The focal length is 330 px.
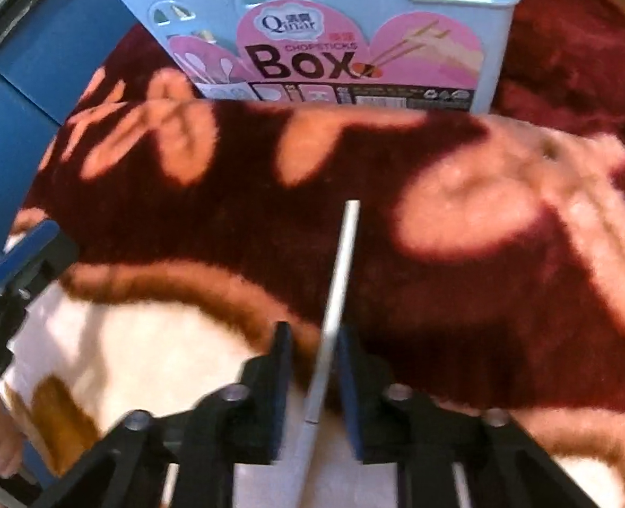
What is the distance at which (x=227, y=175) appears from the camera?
0.526ft

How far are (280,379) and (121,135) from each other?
8.51 inches

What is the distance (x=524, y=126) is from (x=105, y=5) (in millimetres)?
662

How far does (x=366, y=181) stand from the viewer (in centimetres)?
14.0

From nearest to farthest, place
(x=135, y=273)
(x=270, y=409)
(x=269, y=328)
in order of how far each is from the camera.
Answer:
(x=270, y=409) < (x=269, y=328) < (x=135, y=273)

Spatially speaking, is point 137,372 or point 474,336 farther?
point 137,372

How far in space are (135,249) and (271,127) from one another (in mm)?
102

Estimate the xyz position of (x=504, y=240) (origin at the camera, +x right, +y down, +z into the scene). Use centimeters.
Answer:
(7.8, -0.5, 11.6)

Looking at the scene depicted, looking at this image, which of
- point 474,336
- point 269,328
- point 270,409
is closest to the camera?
point 270,409

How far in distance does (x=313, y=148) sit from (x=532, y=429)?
158 millimetres

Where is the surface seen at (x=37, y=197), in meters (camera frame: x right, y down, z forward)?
(-0.263, -0.052, 0.225)

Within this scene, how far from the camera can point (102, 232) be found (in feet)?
0.583

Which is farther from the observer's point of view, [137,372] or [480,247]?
[137,372]

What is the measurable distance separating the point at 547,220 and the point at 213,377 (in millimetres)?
159

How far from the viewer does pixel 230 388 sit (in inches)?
3.13

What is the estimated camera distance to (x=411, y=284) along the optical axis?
0.121 metres

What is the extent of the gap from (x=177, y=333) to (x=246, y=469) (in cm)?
7.0

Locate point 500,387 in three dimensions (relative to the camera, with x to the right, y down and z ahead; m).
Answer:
(0.070, 0.050, 0.099)

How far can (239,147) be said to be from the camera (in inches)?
6.50

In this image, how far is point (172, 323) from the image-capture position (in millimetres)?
143

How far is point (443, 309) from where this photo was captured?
4.52 inches

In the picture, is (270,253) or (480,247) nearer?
(480,247)

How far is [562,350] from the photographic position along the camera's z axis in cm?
9.6
